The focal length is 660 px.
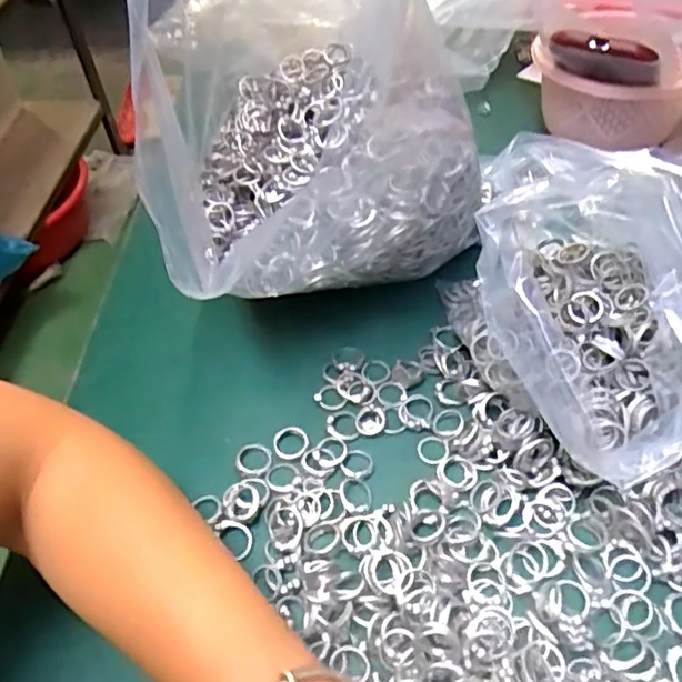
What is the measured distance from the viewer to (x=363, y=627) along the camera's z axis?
337mm

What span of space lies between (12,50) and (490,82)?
1959 mm

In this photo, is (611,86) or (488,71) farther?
(488,71)

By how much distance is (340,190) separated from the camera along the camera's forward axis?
410 millimetres

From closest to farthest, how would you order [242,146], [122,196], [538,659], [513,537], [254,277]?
[538,659] < [513,537] < [254,277] < [242,146] < [122,196]

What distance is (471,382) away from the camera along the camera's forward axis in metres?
0.419

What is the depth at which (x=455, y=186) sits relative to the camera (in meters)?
0.429

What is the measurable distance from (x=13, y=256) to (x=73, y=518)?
110.9cm

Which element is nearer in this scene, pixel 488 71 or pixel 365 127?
pixel 365 127

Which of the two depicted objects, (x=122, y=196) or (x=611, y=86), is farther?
(x=122, y=196)

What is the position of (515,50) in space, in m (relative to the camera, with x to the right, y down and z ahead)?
(0.177, -0.295, 0.662)

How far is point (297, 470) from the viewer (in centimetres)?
40.4

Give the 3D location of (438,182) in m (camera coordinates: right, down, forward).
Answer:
(0.061, -0.100, 0.415)

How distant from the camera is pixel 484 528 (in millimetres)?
376

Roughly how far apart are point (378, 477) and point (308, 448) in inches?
1.82

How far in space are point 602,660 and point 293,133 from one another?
33.9 cm

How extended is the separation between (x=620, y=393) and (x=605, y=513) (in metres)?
0.066

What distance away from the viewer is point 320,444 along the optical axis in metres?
0.411

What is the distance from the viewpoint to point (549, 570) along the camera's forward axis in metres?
0.357

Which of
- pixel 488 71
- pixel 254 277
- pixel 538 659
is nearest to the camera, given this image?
pixel 538 659

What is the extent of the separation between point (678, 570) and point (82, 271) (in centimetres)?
141.4

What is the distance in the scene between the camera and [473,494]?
38.8cm

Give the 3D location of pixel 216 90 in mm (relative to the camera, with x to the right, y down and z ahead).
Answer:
(-84, -168, 432)
